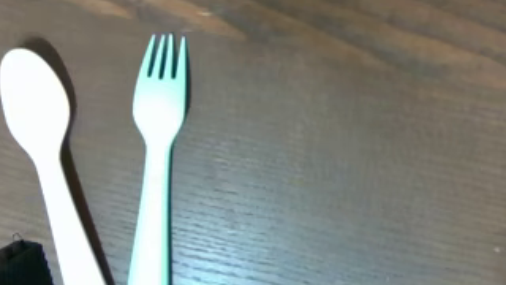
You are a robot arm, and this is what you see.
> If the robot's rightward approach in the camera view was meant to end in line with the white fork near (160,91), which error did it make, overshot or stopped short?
Overshot
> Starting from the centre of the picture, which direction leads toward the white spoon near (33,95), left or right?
Left
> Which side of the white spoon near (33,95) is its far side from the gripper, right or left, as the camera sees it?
Left
